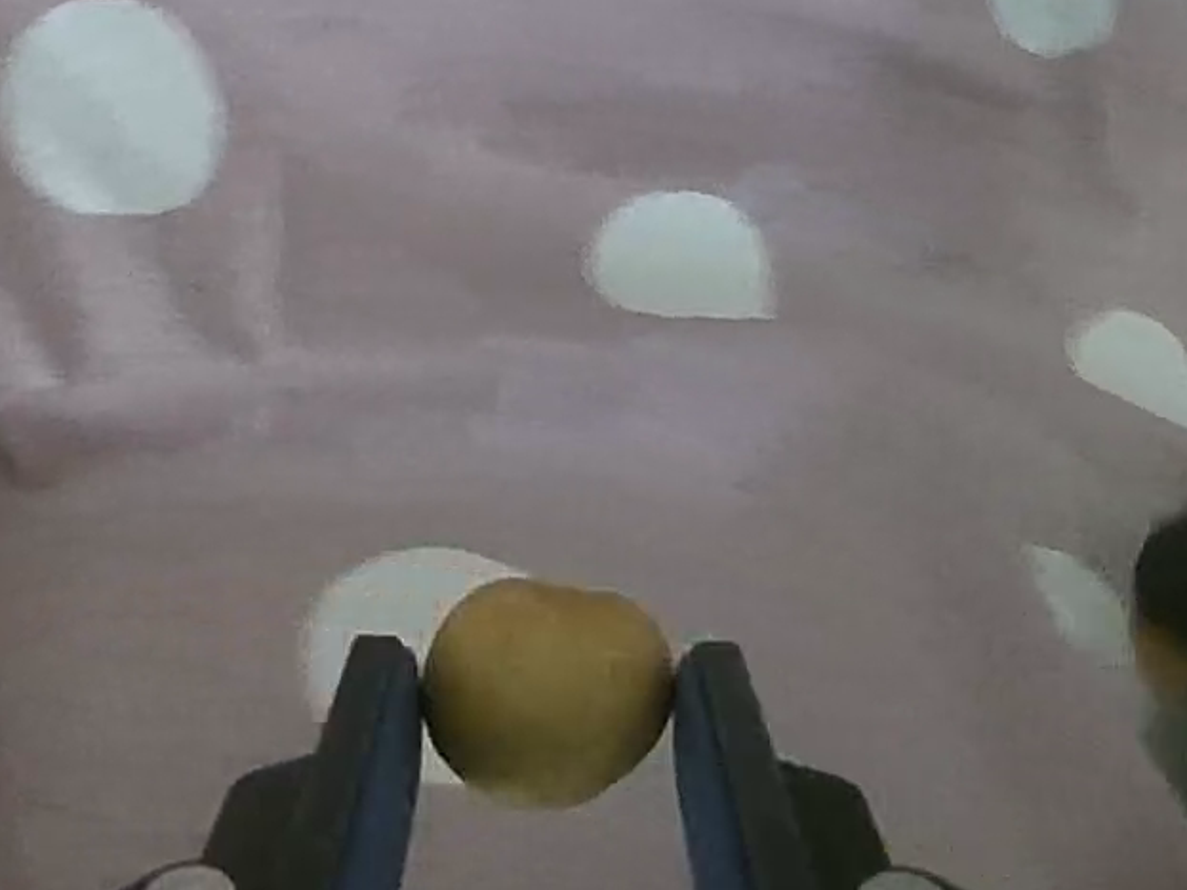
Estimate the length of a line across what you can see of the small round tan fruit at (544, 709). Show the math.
Real span ≈ 2.4 cm
Endpoints: (530, 807), (562, 584)
Span in pixels = √((562 − 530)² + (807 − 584)²) = 225 px
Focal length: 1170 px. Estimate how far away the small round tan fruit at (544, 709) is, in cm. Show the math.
Depth = focal length × real span ÷ span in pixels = 1170 × 2.4 ÷ 225 = 12.5 cm
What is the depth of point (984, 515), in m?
0.315
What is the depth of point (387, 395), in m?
0.317
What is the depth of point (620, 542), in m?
0.324
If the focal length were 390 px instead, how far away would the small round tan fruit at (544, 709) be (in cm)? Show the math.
Depth = focal length × real span ÷ span in pixels = 390 × 2.4 ÷ 225 = 4.2 cm
